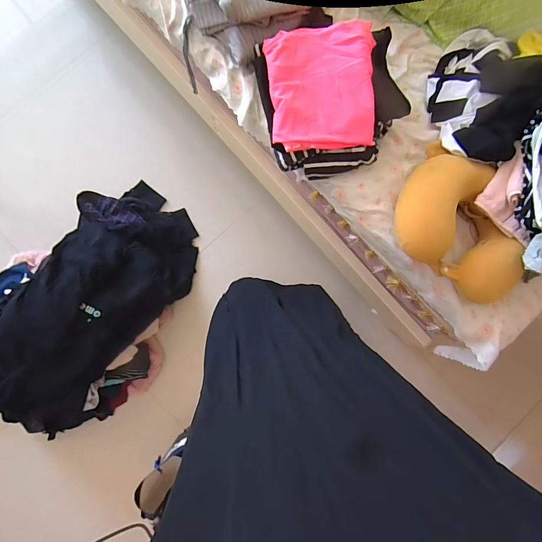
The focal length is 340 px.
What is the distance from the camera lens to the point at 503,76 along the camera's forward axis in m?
0.644

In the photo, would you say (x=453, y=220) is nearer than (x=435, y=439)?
No

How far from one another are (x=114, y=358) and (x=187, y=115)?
0.845 metres

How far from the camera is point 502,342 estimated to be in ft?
2.274

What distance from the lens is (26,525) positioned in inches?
43.91

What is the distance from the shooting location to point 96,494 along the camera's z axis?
1.130 m

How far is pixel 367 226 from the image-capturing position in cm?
71.2

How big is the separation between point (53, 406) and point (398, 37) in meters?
1.271

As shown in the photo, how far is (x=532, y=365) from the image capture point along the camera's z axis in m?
1.188

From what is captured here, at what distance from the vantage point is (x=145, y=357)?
1.095 meters

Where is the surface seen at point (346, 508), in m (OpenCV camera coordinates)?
(0.061, 0.191, 0.271)

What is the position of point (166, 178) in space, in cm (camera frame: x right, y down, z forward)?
(-37.5, -33.2, 120.5)

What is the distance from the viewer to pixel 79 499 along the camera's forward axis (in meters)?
1.130

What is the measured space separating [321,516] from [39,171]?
131.8cm

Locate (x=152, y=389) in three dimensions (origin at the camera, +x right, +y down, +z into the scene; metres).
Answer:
(-0.405, 0.405, 1.148)

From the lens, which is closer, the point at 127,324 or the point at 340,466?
the point at 340,466

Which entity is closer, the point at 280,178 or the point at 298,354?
the point at 298,354

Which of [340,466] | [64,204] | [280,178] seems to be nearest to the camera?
[340,466]

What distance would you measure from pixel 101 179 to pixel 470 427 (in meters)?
1.577

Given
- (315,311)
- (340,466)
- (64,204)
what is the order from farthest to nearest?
(64,204)
(315,311)
(340,466)

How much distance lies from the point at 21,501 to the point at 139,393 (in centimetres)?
52.4

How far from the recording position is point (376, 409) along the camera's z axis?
0.411 meters

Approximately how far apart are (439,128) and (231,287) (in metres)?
0.675
